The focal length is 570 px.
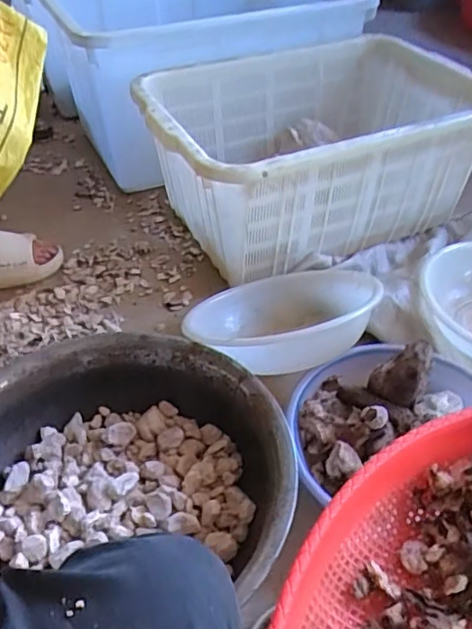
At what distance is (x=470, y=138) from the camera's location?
1031mm

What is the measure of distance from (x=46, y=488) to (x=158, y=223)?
65.9 cm

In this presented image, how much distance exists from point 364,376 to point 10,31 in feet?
2.774

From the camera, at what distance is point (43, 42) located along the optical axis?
0.974 metres

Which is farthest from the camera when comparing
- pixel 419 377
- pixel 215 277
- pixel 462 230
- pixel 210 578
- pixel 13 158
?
pixel 462 230

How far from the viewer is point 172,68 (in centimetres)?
117.3

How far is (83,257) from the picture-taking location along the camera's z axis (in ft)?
3.823

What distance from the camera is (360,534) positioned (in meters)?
0.423

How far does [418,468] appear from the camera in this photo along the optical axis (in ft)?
1.445

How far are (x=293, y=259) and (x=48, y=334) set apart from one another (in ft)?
1.509

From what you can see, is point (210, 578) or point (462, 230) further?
point (462, 230)

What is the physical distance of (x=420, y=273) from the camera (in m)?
1.001

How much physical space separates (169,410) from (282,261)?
367 millimetres

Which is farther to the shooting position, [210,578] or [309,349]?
[309,349]

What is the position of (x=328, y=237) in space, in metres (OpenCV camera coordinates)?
(0.174, -0.145, 1.066)

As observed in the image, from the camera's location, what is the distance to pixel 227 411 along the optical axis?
2.634 feet

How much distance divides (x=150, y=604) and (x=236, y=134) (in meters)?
1.140

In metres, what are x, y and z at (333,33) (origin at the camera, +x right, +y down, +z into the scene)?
(0.225, -0.644, 1.304)

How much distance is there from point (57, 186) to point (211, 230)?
55.1 centimetres

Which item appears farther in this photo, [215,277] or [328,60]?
[328,60]

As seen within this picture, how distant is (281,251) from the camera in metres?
1.039

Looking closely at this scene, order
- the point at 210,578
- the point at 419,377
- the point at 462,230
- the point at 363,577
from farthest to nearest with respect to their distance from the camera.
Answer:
the point at 462,230
the point at 419,377
the point at 363,577
the point at 210,578

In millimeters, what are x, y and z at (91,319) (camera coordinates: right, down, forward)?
(-259, 9, 1024)
